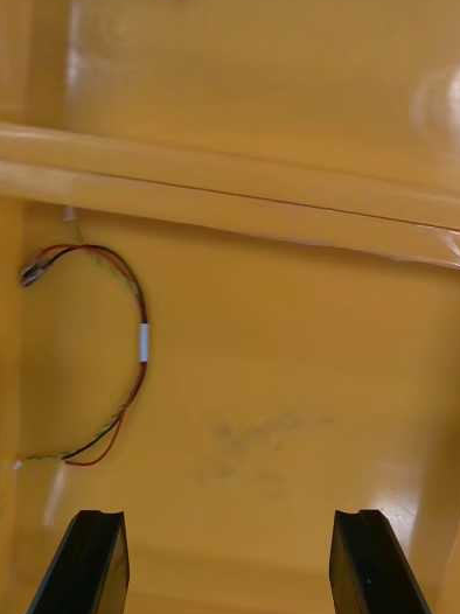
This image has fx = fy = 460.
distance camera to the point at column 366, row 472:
12 inches
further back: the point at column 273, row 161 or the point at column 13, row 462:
the point at column 13, row 462
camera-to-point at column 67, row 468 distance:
12 inches
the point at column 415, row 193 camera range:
8 inches
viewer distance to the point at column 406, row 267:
11 inches
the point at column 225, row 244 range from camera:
11 inches
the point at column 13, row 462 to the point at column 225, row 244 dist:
8 inches
